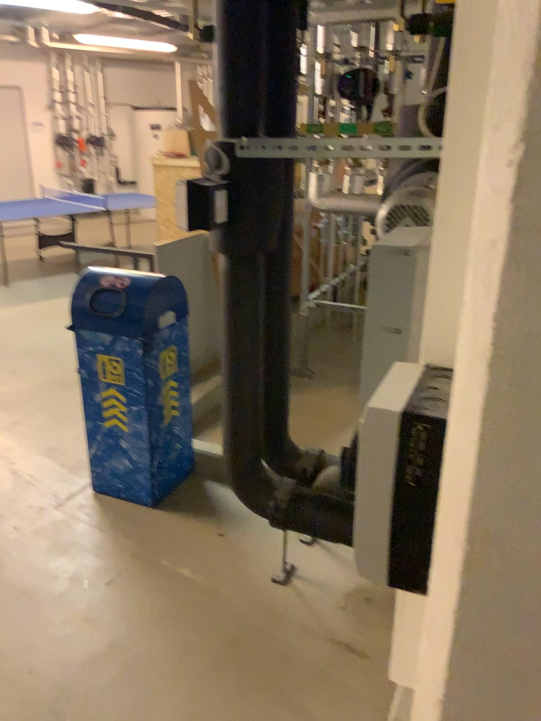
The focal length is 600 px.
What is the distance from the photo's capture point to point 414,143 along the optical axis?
162 centimetres

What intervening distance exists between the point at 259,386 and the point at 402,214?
1188mm

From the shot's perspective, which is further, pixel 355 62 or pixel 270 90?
pixel 355 62

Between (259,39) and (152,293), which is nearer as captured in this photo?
(259,39)

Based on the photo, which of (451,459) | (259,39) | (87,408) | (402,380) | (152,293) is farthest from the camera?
(87,408)

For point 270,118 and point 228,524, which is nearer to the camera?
point 270,118

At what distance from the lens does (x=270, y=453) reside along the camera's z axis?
248cm

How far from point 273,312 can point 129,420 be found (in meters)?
0.87

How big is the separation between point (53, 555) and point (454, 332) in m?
2.22

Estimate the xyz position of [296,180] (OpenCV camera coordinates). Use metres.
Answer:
(0.16, -1.05, 3.64)

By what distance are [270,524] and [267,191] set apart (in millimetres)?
1200

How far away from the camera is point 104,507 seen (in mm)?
2805

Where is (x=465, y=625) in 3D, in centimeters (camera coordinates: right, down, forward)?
(21, 30, 65)

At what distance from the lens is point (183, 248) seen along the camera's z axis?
4199mm

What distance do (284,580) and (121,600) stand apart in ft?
2.06

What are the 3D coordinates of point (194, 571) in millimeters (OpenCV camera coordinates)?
(-301, 880, 2400)

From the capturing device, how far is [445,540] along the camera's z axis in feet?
2.09

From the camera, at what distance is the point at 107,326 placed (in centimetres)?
257

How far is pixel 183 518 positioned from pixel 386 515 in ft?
7.10

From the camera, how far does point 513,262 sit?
1.70 ft

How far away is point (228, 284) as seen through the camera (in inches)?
79.2

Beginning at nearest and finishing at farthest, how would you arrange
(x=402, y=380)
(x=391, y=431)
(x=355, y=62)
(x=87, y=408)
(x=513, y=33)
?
(x=513, y=33)
(x=391, y=431)
(x=402, y=380)
(x=87, y=408)
(x=355, y=62)

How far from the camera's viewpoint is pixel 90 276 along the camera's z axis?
266cm
